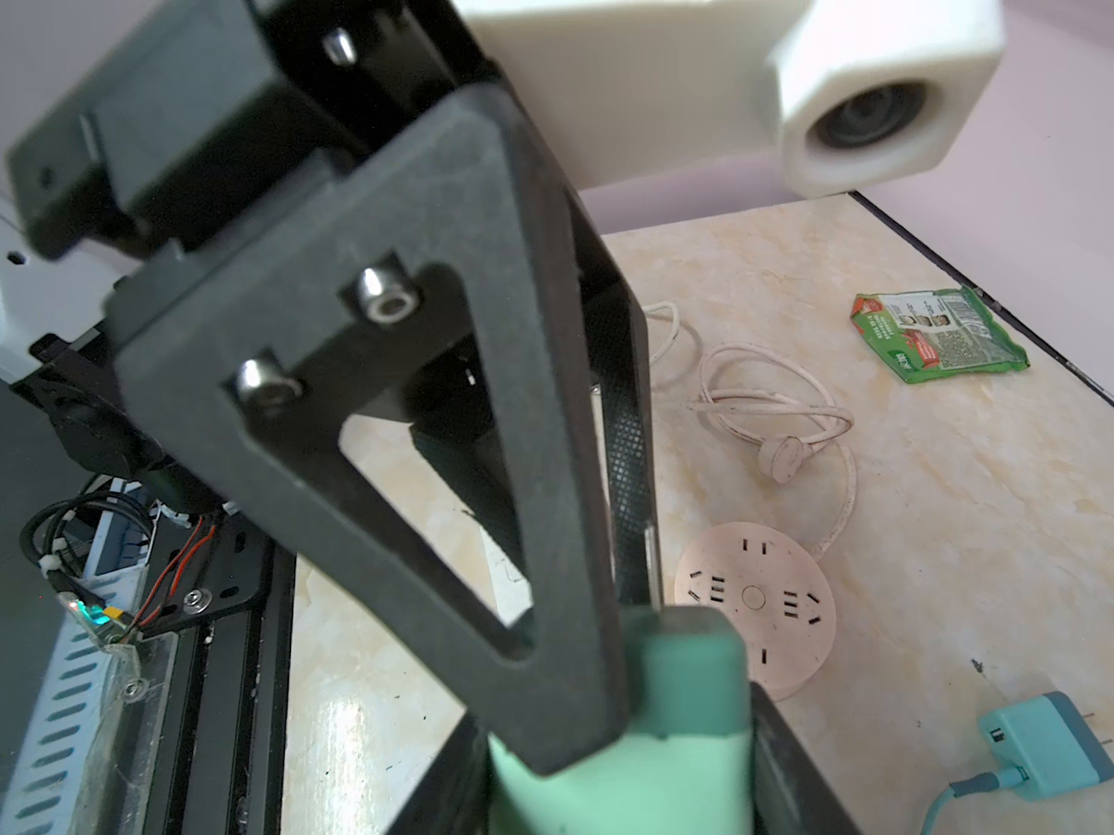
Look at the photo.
Find the true width of the plug at (1040, 737). In millimeters, please.

49

